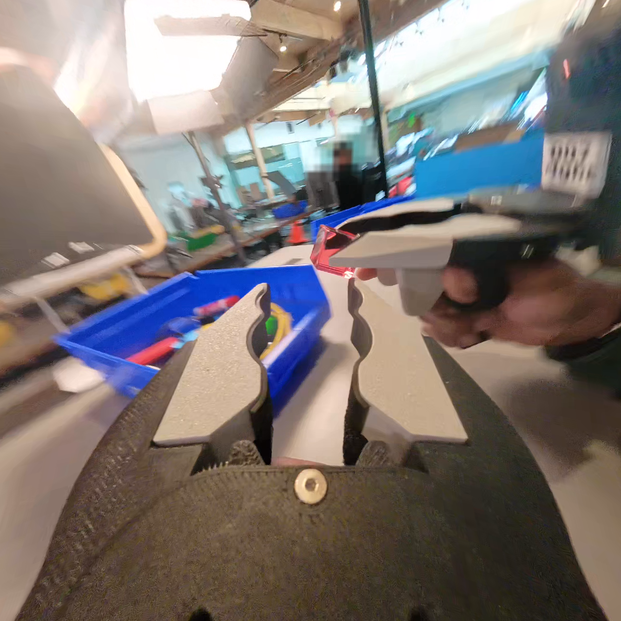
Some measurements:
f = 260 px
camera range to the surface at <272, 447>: 23.4 centimetres
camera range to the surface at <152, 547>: 4.3 centimetres
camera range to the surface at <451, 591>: 3.9 centimetres
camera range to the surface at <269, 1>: 382.9 centimetres
